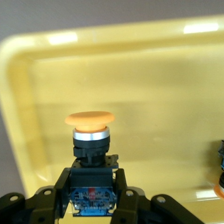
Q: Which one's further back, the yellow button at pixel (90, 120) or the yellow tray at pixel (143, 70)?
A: The yellow tray.
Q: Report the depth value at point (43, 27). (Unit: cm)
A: About 18.5 cm.
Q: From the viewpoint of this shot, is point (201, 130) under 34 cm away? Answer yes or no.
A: Yes.
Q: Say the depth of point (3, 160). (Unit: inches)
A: About 9.2 in.
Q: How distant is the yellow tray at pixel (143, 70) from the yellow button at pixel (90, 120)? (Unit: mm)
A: About 99 mm.
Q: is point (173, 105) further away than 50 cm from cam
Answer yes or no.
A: No.
